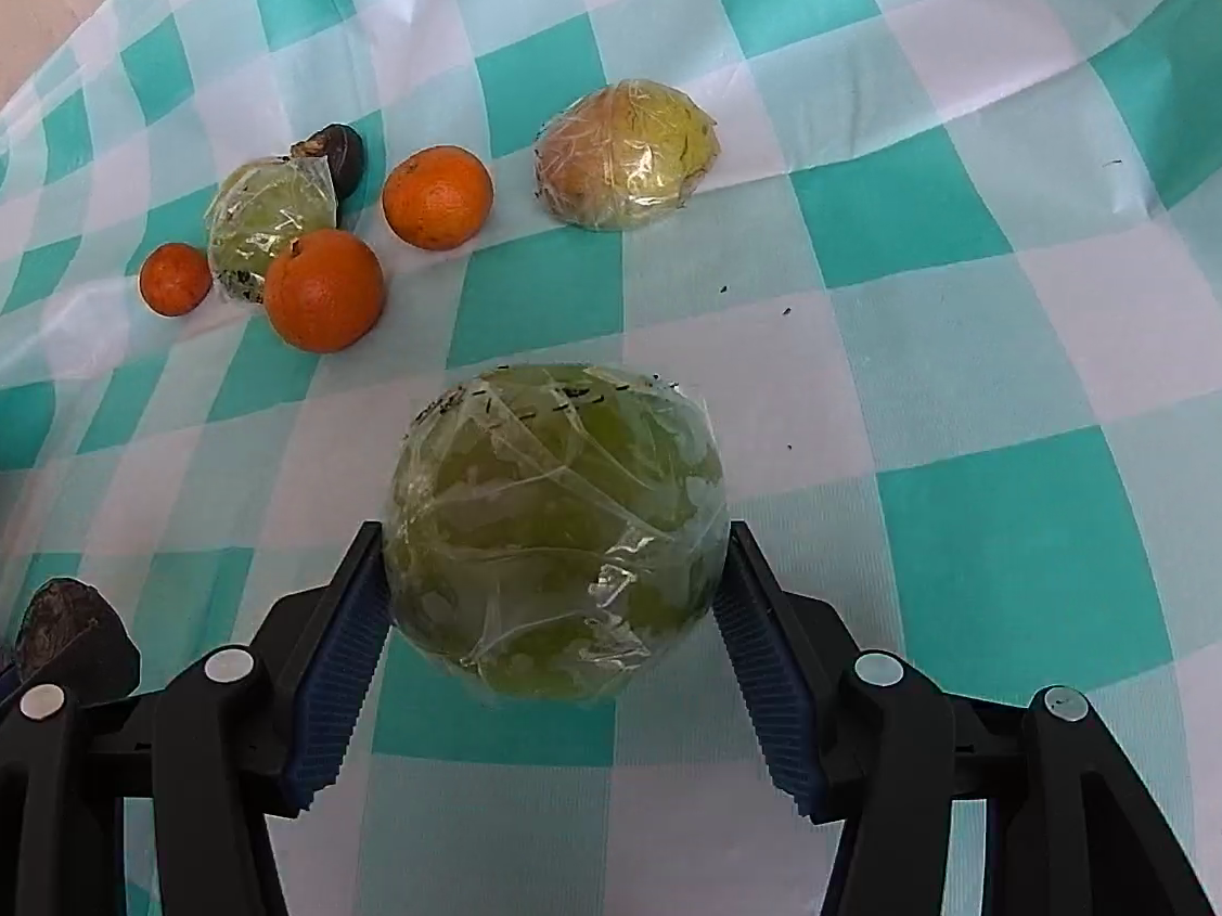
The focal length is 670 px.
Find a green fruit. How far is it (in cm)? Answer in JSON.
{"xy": [557, 531], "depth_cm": 8.7}
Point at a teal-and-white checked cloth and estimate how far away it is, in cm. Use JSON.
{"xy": [1039, 12], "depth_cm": 15.3}
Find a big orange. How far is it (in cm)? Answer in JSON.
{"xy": [322, 286], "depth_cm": 21.2}
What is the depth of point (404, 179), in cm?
23.1
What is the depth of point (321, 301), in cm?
21.3
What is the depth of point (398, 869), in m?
0.111
